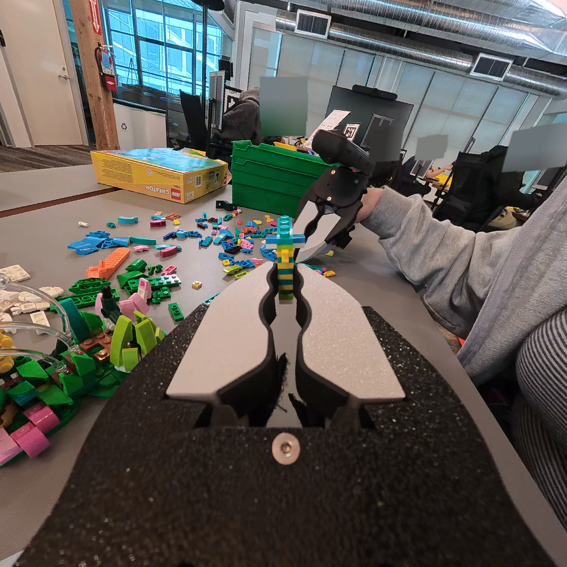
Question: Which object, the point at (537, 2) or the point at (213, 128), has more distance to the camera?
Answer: point at (537, 2)

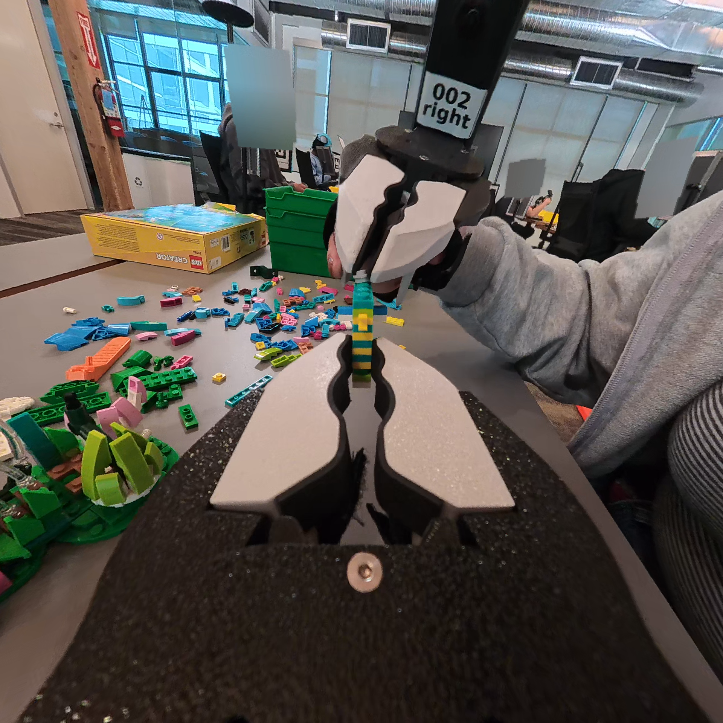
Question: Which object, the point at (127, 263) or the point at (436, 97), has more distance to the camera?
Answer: point at (127, 263)

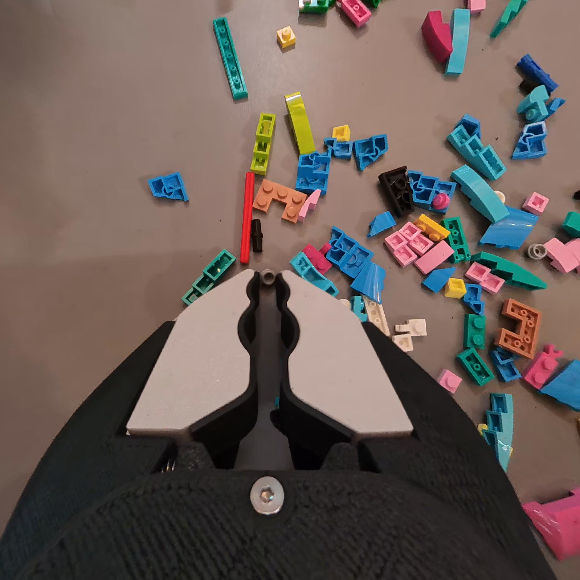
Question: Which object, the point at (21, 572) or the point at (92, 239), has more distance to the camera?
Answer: point at (92, 239)

